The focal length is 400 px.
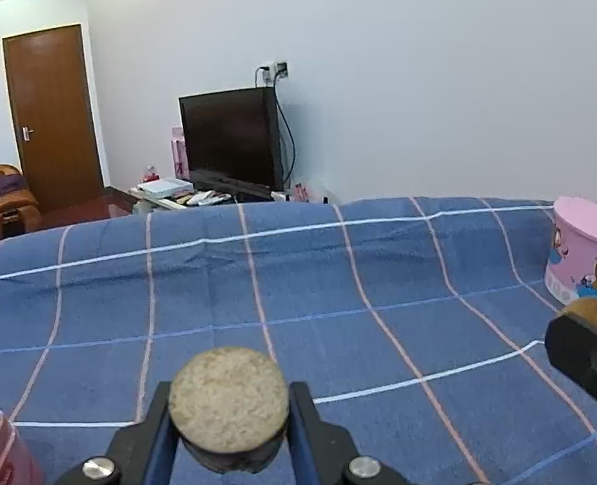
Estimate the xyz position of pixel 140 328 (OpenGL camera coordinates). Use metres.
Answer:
(-0.123, -0.067, -0.284)

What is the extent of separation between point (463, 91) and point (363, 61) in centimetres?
39.1

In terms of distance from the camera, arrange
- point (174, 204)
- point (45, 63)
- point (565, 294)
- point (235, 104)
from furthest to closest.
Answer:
point (45, 63), point (174, 204), point (235, 104), point (565, 294)

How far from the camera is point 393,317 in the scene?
301 millimetres

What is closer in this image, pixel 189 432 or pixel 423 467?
pixel 189 432

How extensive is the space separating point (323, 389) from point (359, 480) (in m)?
0.16

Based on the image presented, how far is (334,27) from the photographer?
1.30 metres

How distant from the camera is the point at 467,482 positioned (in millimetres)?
156

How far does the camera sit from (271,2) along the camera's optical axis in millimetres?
1479

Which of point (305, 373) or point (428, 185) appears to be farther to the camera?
point (428, 185)

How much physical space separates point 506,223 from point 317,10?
1296 millimetres

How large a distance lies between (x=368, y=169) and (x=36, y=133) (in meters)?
3.53

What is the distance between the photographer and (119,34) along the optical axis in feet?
9.04

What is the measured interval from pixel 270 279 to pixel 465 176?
3.219ft

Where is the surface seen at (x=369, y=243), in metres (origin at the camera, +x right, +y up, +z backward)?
(0.064, 0.000, -0.353)

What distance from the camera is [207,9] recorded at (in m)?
1.82

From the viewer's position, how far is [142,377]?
231 mm

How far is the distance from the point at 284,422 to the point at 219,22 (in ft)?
6.88

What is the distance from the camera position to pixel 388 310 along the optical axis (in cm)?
31.2

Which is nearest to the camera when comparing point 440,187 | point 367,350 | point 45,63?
point 367,350

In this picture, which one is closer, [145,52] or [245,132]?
[245,132]

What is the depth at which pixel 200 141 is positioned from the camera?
1929mm

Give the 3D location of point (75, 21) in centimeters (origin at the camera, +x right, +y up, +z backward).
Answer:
(-221.6, 249.0, -322.9)
